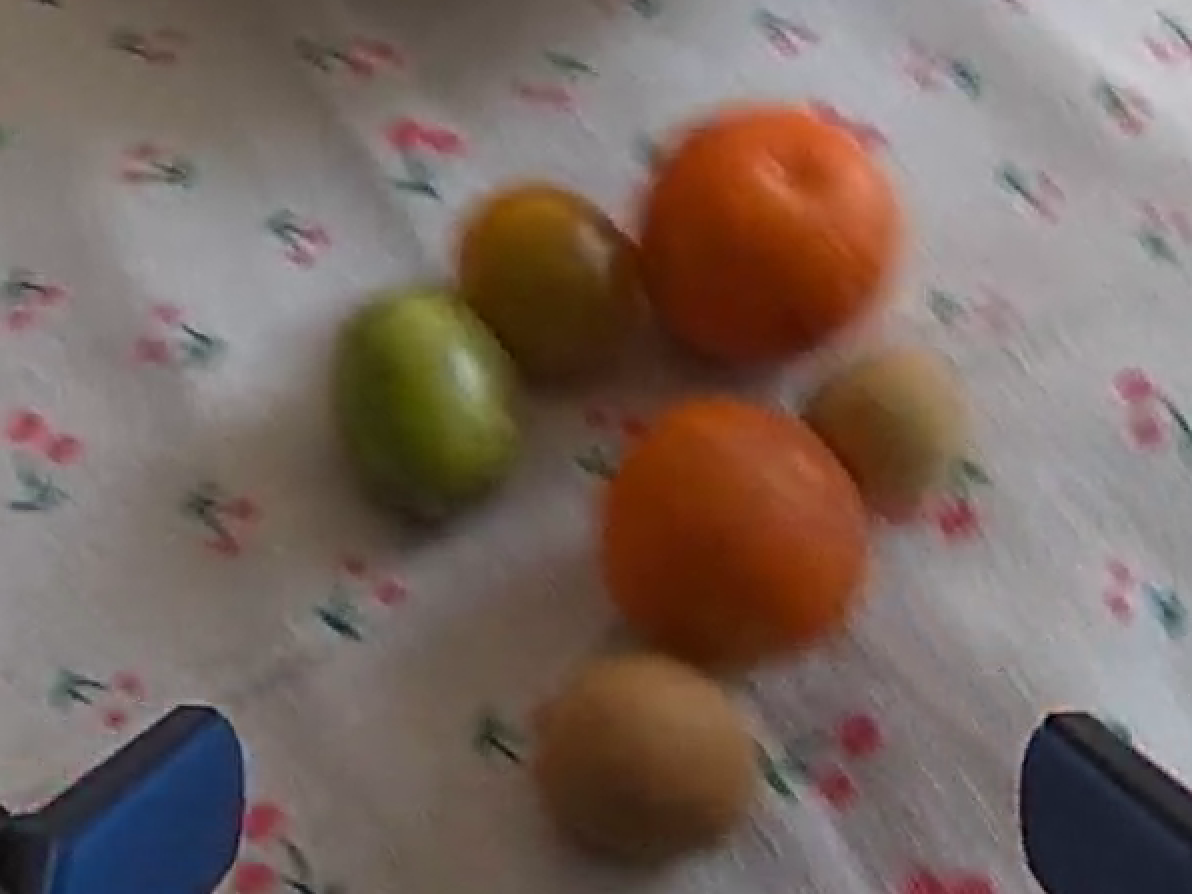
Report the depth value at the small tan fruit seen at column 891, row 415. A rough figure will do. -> Around 21 centimeters.
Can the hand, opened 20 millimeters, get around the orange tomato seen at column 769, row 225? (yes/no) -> No.
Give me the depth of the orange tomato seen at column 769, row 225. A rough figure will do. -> Around 22 centimeters.
